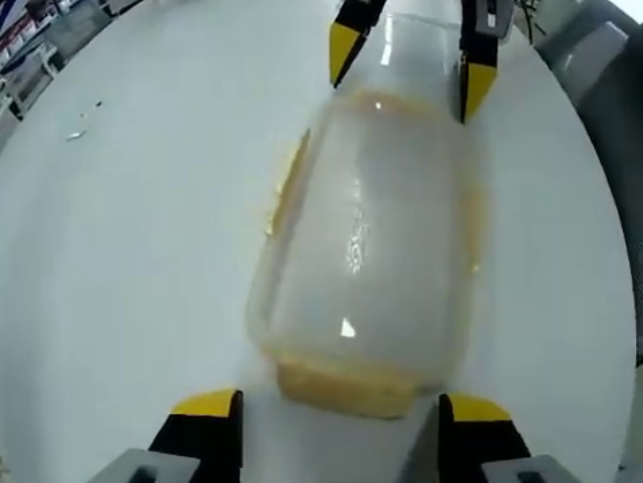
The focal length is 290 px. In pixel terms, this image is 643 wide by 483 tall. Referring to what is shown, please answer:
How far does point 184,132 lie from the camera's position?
8.14 inches

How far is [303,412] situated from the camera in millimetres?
121

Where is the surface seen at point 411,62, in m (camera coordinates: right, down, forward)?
(0.080, -0.170, 0.221)

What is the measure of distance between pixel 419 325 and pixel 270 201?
110mm

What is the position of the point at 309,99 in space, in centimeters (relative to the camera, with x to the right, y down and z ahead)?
(-1.1, -11.2, 20.5)

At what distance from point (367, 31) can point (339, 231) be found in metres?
0.141

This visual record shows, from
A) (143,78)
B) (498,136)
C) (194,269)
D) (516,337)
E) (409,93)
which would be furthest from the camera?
(143,78)

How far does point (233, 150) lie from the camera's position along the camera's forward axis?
19.0 cm

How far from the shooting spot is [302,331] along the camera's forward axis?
13.7 cm

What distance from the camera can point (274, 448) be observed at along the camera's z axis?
11.5cm

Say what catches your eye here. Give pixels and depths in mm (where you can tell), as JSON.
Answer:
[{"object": "clear plastic container", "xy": [368, 252]}, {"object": "white table", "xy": [119, 266], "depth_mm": 164}]

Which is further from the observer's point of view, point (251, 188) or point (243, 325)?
point (251, 188)

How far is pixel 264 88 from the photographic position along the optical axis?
217 mm

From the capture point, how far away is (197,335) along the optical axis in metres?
0.141

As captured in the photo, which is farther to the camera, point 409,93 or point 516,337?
point 409,93

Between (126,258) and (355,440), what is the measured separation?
0.600ft

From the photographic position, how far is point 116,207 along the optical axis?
0.608 feet
